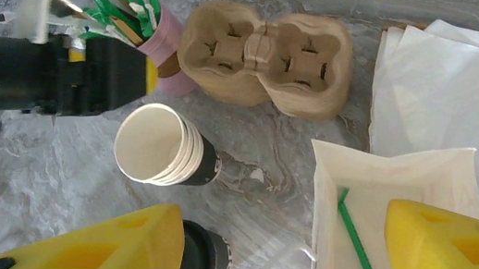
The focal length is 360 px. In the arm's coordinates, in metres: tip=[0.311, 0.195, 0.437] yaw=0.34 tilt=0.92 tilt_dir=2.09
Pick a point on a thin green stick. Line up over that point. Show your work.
Thin green stick: pixel (358, 250)
Going straight down, the gripper lands at: (357, 250)
Gap right in the image ≈ 0.001 m
Gap up in the image ≈ 0.001 m
Image right, in the arm's axes = (cos(yaw), sin(yaw)) = (cos(0.34), sin(0.34)) = (0.943, 0.333)
Image up, in the arm's axes = (-sin(yaw), cos(yaw)) = (-0.333, 0.943)
Move = gap right × image right + gap up × image up = 0.001 × (0.943, 0.333) + 0.001 × (-0.333, 0.943) = (0.001, 0.001) m
New position = tip + move = (0.311, 0.195) + (0.001, 0.001) = (0.312, 0.196) m
Length of the move = √(0.001² + 0.001²) = 0.001 m
Lined up before moving (within 0.02 m)? 0.001 < 0.02, so yes
